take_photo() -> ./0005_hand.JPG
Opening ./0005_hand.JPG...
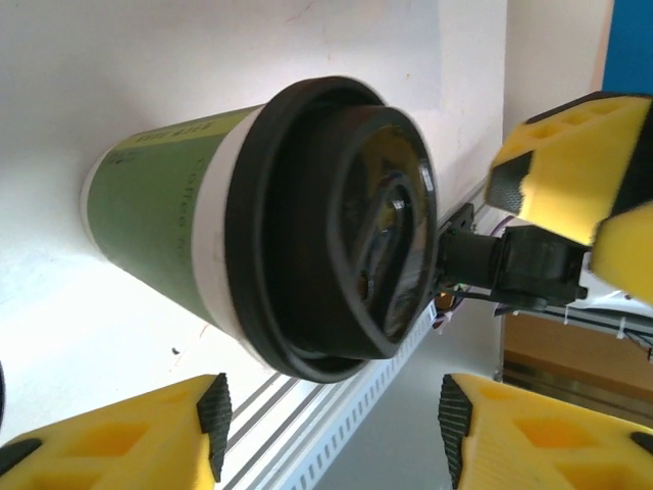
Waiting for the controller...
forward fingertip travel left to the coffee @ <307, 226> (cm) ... 1.2
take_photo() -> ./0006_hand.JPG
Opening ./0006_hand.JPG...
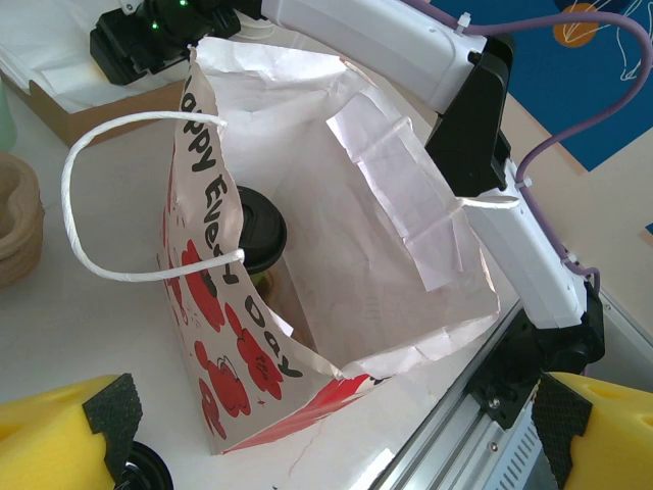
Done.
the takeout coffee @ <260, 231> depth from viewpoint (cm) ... 33.5
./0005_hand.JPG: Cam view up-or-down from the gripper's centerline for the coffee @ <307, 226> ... up
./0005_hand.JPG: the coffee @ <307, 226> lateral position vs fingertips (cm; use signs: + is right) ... -0.6
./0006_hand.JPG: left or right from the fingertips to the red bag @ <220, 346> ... left
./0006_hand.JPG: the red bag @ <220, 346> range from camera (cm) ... 24.8
